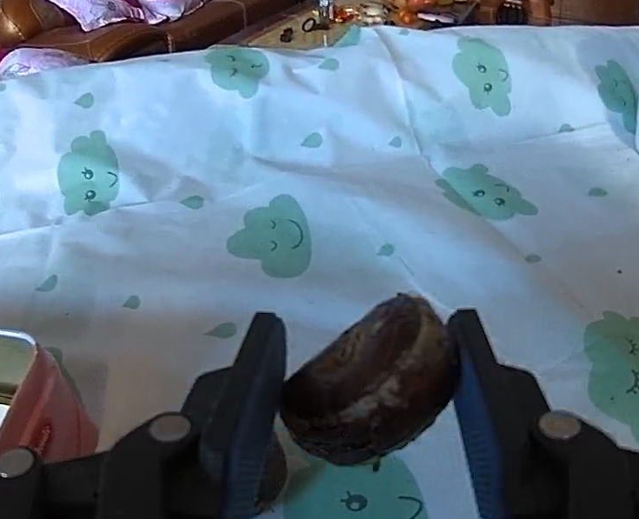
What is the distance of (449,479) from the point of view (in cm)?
16.6

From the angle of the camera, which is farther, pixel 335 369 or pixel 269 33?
pixel 269 33

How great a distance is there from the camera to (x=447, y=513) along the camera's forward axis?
0.512ft

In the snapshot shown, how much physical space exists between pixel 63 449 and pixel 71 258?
138mm

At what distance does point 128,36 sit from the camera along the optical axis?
1.98 m

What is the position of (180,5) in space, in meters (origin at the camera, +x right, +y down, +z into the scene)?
(-0.737, -1.270, 2.431)

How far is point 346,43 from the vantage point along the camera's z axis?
38.3 centimetres

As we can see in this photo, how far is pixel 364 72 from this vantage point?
345 millimetres

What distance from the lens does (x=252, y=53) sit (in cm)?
35.8

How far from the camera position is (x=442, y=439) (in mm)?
179

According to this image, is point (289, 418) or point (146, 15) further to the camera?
point (146, 15)

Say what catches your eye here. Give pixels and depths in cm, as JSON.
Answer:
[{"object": "dark brown wrinkled fruit", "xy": [370, 396], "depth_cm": 9.9}, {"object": "pink tin box", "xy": [24, 384], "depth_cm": 14.6}]

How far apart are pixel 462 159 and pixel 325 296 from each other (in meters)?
0.15

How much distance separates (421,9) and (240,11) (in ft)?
3.73

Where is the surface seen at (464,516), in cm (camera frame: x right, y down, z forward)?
(4.5, 8.5, 15.4)

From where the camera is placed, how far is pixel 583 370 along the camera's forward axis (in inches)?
7.43

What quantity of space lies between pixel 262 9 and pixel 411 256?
9.707 feet

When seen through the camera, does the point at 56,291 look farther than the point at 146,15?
No
